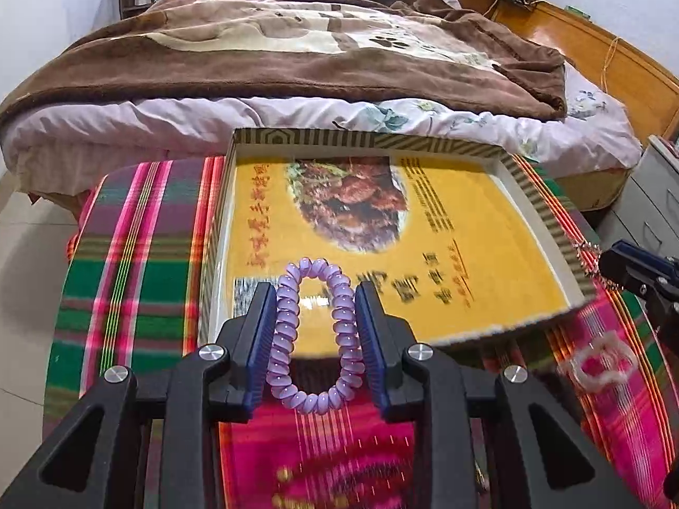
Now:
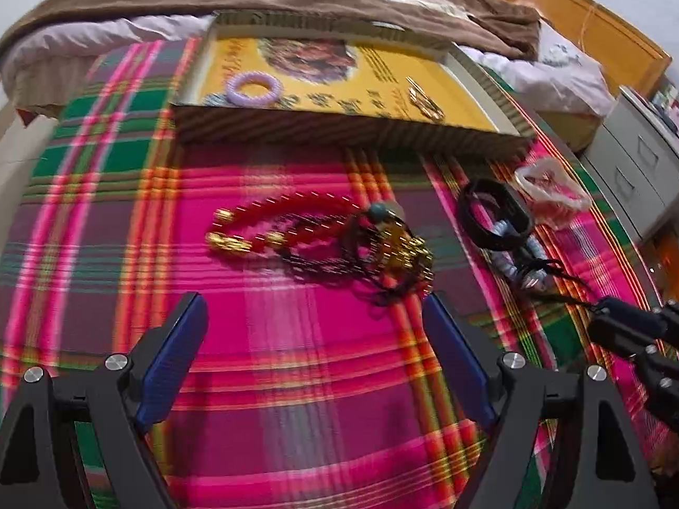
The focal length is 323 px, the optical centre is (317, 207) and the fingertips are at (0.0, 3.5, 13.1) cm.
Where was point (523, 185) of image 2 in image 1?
[580, 380]
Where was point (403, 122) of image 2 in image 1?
[473, 341]
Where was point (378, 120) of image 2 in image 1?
[448, 345]
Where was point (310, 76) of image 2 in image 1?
[356, 237]
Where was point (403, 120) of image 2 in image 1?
[474, 336]
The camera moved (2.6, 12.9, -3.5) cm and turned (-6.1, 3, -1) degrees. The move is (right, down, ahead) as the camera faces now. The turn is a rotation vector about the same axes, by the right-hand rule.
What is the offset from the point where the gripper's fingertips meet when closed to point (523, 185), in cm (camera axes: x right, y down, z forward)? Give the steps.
Same point in image 1: (580, 380)
Lens distortion: too large to triangulate
Depth ≈ 20.7 cm
Right of the camera ≈ 15.6 cm
Down from the camera ≈ -1.7 cm
From the fingertips = (right, down, depth) − fingertips = (15.6, -1.7, 20.7) − (0.0, 3.5, 13.1) = (15.6, -5.2, 7.6) cm
Between the fingers? no
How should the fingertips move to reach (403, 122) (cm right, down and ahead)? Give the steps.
Same point in image 1: (473, 341)
Lens distortion: too large to triangulate
Depth ≈ 22.3 cm
Right of the camera ≈ 6.3 cm
Down from the camera ≈ -6.2 cm
From the fingertips = (right, down, depth) − fingertips = (6.3, -6.2, 22.3) − (0.0, 3.5, 13.1) = (6.3, -9.7, 9.2) cm
Between the fingers? no
